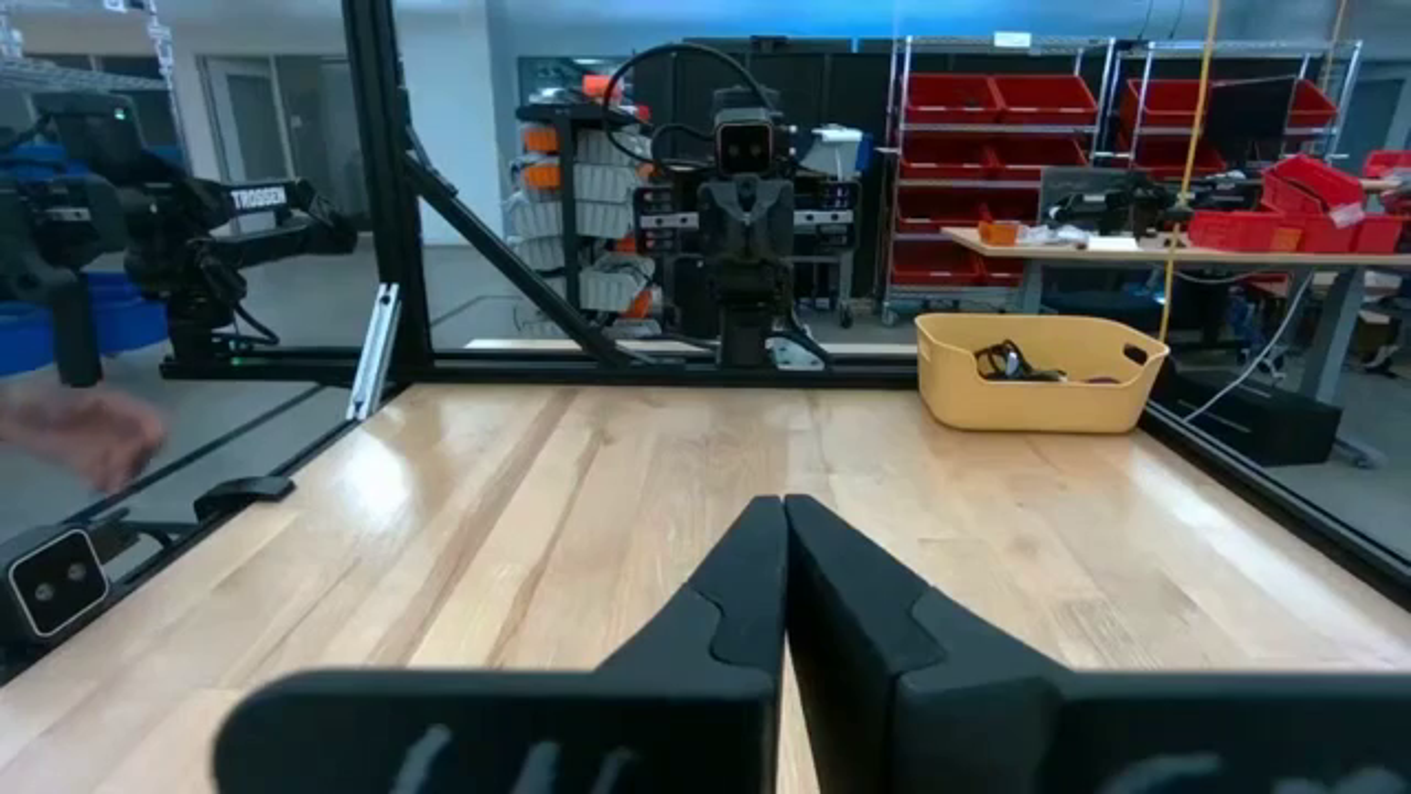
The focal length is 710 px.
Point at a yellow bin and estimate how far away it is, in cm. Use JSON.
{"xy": [1085, 345], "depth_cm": 69.9}
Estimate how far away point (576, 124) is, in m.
2.589
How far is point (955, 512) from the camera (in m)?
0.494
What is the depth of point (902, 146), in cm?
411.0
